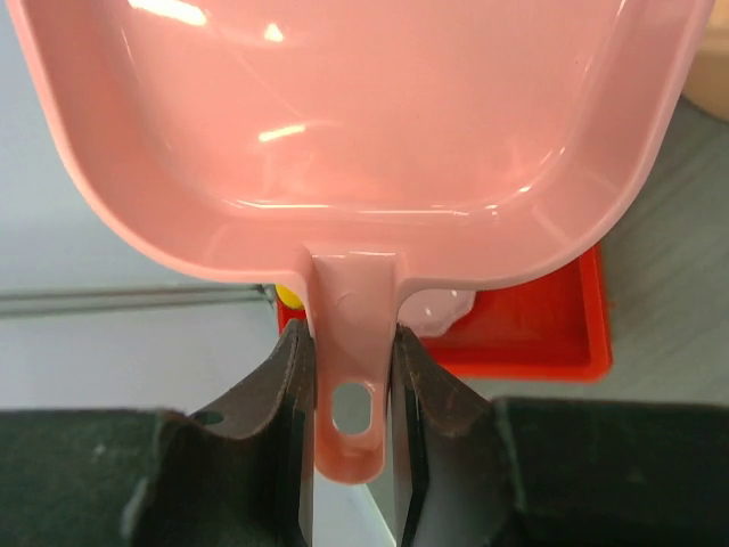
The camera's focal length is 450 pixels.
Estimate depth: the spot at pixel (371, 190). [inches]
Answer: 5.2 inches.
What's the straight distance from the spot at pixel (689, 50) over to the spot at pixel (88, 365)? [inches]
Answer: 27.4 inches.
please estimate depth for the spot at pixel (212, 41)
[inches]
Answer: 4.3 inches.
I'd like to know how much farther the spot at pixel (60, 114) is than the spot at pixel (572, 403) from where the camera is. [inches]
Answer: 2.5 inches.
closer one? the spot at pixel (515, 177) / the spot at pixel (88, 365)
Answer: The spot at pixel (515, 177).
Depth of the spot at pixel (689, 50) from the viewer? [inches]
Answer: 3.5 inches.
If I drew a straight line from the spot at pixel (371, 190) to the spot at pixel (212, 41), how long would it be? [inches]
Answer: 2.2 inches.
